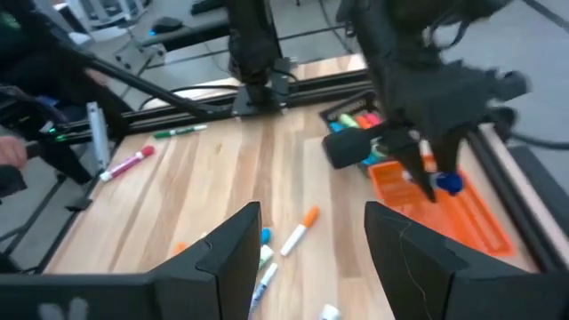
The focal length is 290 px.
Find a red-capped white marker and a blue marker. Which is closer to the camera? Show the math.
Red-capped white marker: pixel (111, 173), depth ≈ 60.5 cm
Blue marker: pixel (260, 296), depth ≈ 37.3 cm
Compare the depths: 37.3 < 60.5
Answer: blue marker
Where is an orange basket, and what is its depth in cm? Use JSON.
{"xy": [459, 217], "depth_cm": 37.1}
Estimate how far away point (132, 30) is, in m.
3.188
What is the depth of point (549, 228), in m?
0.339
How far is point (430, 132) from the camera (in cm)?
21.8
